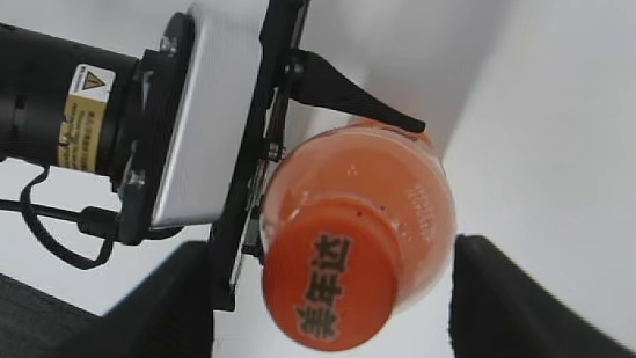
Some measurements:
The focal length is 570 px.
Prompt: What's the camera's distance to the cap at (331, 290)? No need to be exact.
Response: 12 centimetres.

